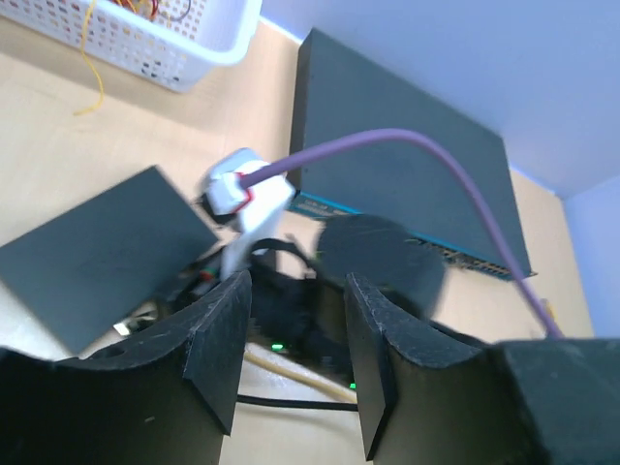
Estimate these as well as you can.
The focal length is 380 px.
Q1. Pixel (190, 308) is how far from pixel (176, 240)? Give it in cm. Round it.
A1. 27 centimetres

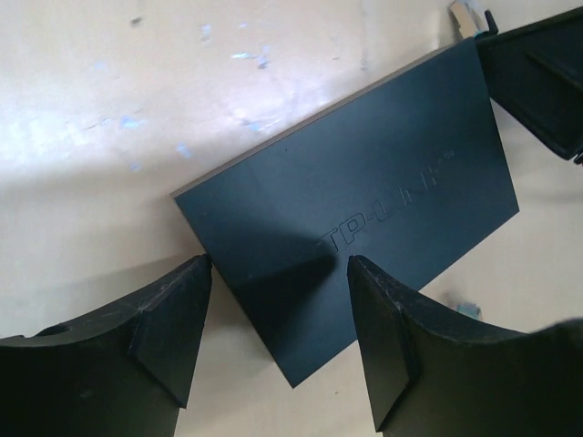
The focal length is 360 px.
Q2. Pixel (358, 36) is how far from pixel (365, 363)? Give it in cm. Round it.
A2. 15 centimetres

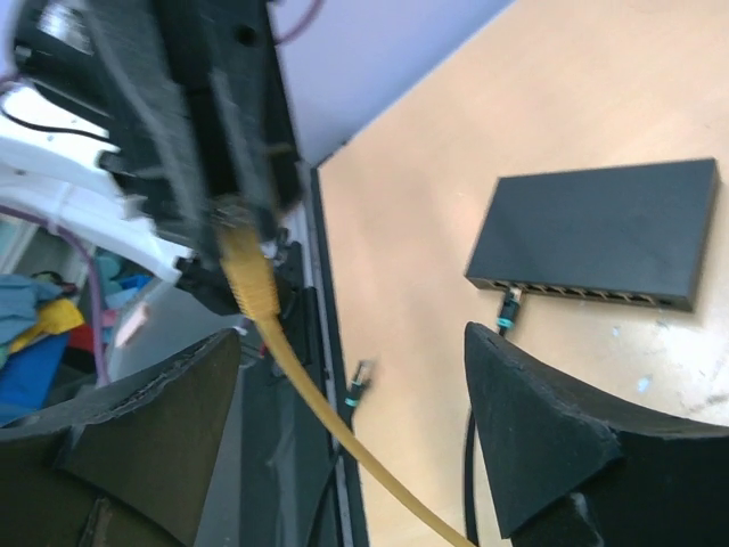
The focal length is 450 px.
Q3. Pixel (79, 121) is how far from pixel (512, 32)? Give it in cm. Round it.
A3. 46 centimetres

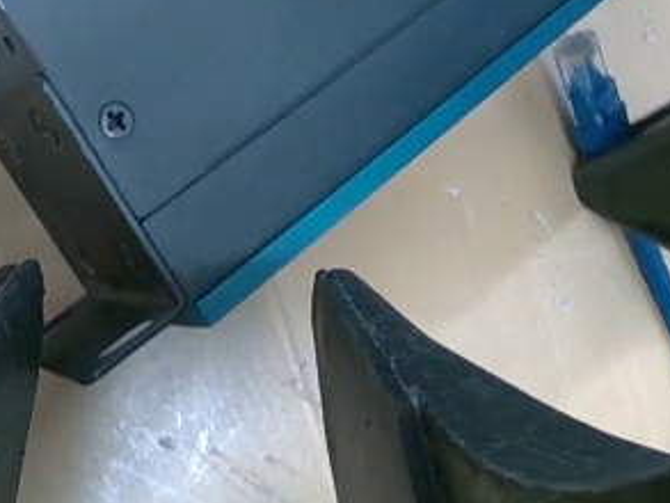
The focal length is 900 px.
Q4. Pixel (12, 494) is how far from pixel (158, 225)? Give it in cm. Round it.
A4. 4 centimetres

